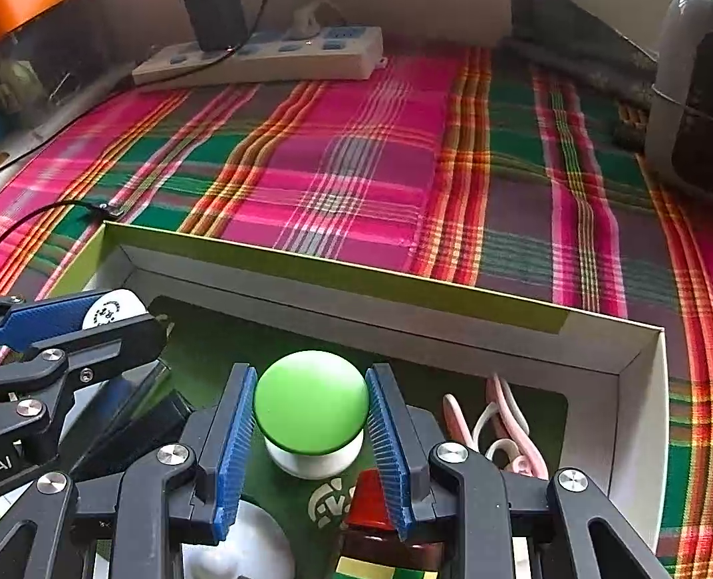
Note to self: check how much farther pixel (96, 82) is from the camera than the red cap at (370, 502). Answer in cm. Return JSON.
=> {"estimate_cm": 32.4}
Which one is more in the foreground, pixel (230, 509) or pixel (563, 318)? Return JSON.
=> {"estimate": "pixel (230, 509)"}
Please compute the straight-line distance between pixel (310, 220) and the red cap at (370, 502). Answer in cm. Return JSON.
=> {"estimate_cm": 14.4}
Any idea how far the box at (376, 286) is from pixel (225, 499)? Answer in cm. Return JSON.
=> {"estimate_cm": 8.8}
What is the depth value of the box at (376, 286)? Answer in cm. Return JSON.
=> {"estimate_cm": 14.2}
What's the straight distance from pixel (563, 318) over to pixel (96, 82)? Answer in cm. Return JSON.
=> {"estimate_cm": 59.3}
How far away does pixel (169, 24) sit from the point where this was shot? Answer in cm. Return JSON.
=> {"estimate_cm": 40.1}
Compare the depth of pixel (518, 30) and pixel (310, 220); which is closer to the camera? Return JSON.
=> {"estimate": "pixel (310, 220)"}
